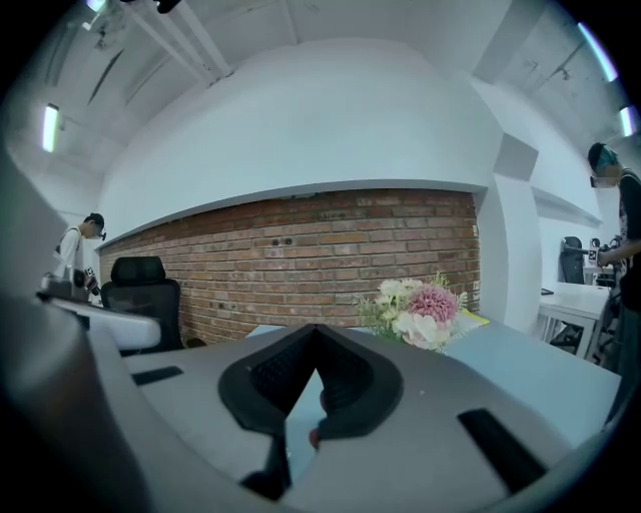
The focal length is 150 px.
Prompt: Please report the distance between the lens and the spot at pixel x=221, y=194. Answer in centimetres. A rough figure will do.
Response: 67 centimetres

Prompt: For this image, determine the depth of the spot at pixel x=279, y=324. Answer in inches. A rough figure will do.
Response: 29 inches

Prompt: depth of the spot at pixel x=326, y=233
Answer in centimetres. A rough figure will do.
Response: 74 centimetres

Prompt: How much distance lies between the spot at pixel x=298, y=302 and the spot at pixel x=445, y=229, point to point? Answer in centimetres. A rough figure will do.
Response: 85 centimetres

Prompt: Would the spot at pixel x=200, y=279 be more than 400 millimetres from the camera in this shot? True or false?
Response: true

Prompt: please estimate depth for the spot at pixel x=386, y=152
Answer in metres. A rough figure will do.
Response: 0.57 metres

